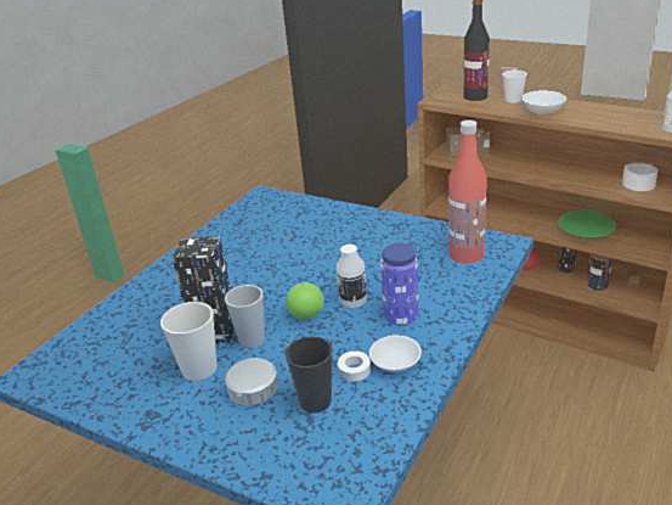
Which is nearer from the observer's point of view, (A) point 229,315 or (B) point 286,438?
(B) point 286,438

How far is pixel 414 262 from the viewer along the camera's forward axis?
4.027 feet

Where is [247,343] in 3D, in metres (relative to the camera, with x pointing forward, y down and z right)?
(1.266, 0.166, -0.161)

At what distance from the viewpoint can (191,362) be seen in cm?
118.0

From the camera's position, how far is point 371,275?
4.709ft

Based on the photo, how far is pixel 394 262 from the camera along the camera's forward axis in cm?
120.9

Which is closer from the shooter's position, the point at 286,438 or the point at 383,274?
the point at 286,438

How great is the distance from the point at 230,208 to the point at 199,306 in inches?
22.54

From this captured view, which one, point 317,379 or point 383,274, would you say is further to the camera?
point 383,274

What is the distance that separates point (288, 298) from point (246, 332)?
0.11 metres

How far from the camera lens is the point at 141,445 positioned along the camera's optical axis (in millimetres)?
1093

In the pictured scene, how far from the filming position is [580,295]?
7.031 ft

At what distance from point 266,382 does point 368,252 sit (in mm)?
469

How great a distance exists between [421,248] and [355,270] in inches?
10.09

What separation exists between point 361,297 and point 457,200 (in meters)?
0.28

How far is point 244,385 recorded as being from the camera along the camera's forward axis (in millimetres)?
1137

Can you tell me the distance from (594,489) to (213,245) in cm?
122.7

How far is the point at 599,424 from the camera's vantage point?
195.9 centimetres

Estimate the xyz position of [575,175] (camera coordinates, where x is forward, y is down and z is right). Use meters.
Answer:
(2.025, -0.230, 0.720)

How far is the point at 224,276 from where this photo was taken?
1.26 m

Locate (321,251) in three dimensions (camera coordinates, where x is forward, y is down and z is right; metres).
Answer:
(1.533, -0.003, -0.032)
